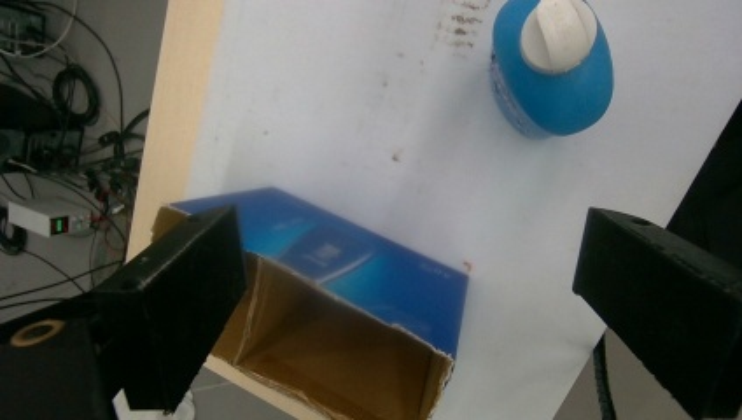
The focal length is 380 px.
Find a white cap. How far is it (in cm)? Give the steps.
Pixel: (560, 27)
Opposite edges: (522, 36), (595, 36)
Apparent size = 595 - 522 = 73 px
Physical size ≈ 3.2 cm
Distance = focal length * physical size / apparent size = 380 * 3.2 / 73 = 16.7 cm
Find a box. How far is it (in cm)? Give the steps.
Pixel: (342, 335)
Opposite edges: (264, 381), (339, 217)
Apparent size = sqrt((339 - 264)^2 + (381 - 217)^2) = 180 px
Physical size ≈ 17.8 cm
Distance = focal length * physical size / apparent size = 380 * 17.8 / 180 = 37.6 cm
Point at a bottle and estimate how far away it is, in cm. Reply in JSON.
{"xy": [552, 65], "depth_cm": 17.9}
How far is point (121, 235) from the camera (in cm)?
144.1
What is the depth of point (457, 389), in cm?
42.4
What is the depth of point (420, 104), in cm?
38.3
